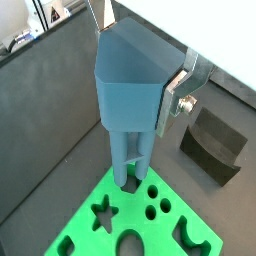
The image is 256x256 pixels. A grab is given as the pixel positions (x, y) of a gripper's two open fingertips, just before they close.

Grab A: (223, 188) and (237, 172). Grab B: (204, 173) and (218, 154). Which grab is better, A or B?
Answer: B

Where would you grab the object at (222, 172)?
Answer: [[202, 173], [210, 149]]

